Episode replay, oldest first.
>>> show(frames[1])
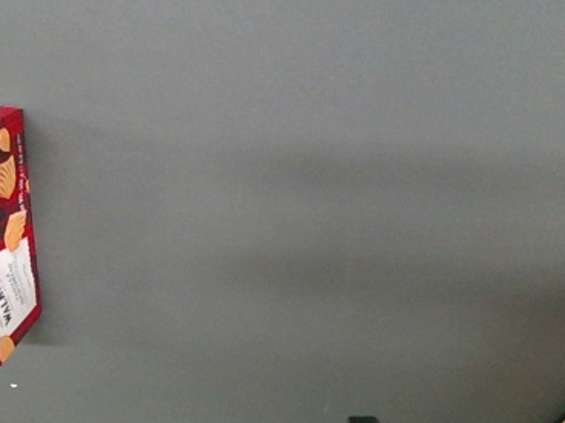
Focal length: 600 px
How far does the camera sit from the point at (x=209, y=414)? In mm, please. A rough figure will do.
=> It's 636 millimeters away.
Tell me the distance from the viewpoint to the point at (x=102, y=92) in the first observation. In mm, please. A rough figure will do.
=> Estimated at 515 millimeters.
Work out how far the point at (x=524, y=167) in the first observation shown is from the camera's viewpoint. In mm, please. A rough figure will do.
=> I'd say 556 millimeters.
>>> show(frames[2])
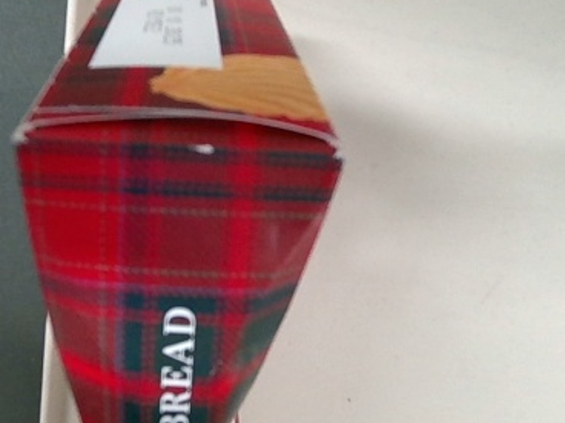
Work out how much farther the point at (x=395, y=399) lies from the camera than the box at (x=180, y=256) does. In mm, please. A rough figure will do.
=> Close to 201 millimeters.
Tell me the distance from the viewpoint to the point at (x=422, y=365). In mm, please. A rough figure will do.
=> Roughly 273 millimeters.
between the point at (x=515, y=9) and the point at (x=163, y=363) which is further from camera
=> I'd go with the point at (x=515, y=9).
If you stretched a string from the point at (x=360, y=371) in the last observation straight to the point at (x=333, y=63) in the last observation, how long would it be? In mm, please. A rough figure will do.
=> That's roughly 134 millimeters.
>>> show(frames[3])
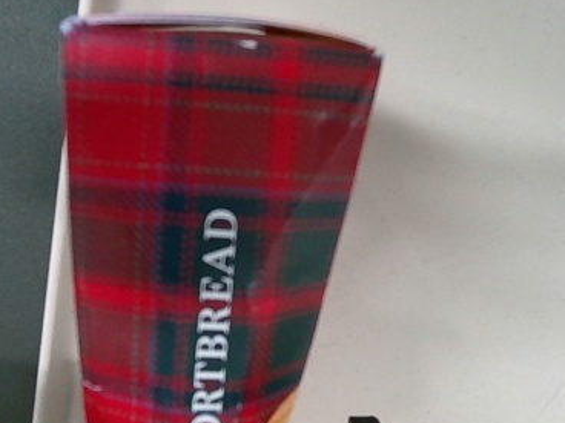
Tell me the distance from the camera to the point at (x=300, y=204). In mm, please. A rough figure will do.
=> Its depth is about 79 millimeters.
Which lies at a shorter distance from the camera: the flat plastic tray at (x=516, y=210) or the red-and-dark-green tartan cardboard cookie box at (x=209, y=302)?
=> The red-and-dark-green tartan cardboard cookie box, it seems.
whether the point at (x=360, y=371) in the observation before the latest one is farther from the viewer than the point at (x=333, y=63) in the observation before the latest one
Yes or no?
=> yes
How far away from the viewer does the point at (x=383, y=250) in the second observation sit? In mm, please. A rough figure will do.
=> I'd estimate 253 millimeters.
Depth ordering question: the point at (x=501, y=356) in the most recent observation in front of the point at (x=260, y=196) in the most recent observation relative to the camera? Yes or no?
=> no
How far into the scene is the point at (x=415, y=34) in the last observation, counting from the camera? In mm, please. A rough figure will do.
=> About 185 millimeters from the camera.
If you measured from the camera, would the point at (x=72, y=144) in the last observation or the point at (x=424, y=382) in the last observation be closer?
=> The point at (x=72, y=144) in the last observation.
